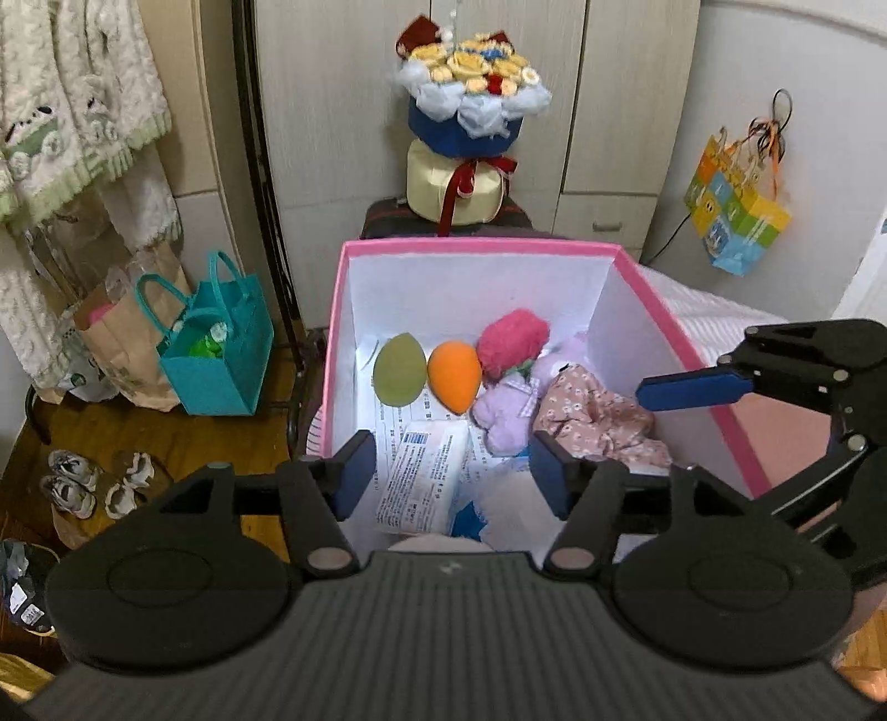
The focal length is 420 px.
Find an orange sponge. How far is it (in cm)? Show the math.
Location: (454, 366)
Edges: (443, 405), (464, 343)
Span in the image = sqrt((464 - 443)**2 + (405 - 343)**2) = 65 px
Physical span ~ 4.7 cm
Depth = focal length * physical span / span in the image = 420 * 4.7 / 65 = 30.4 cm
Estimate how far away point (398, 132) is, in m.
0.816
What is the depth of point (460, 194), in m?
0.718
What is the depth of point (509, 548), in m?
0.207
